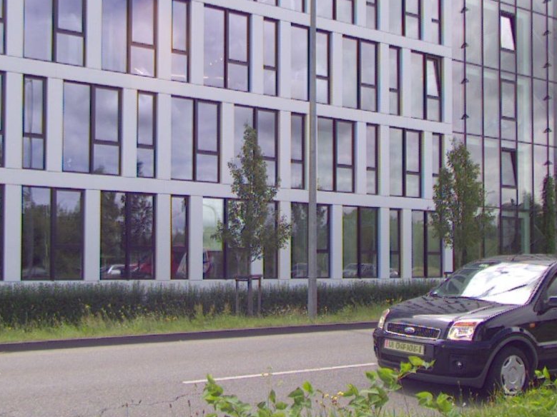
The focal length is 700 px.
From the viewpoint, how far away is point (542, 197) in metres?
40.4

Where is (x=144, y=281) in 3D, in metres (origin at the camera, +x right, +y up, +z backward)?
(-4.70, -2.48, -24.30)

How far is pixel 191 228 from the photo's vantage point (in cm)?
2585

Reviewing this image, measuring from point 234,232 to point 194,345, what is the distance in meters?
11.9

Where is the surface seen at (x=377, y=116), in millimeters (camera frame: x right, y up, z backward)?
(4310, 3847, -31676)

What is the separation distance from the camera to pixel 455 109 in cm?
3679

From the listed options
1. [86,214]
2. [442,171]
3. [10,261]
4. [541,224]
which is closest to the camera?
[10,261]

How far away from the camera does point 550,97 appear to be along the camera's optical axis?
43.4 meters

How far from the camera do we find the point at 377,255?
3127 cm

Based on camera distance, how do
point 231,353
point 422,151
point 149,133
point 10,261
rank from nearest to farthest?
point 231,353, point 10,261, point 149,133, point 422,151

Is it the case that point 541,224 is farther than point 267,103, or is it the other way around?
point 541,224

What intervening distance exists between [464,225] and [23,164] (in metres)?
16.1

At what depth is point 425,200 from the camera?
109ft

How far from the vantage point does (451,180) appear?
27.0m

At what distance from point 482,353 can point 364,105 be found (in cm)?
2434

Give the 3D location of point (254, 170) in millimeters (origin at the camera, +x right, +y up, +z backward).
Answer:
(-777, 1123, -21829)

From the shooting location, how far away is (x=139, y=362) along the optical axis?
8991 mm

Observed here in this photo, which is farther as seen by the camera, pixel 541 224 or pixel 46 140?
pixel 541 224

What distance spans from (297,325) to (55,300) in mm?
11017

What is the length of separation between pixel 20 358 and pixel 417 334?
514cm

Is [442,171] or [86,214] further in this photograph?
[442,171]

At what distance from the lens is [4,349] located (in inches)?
391

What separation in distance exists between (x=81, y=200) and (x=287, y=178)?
345 inches
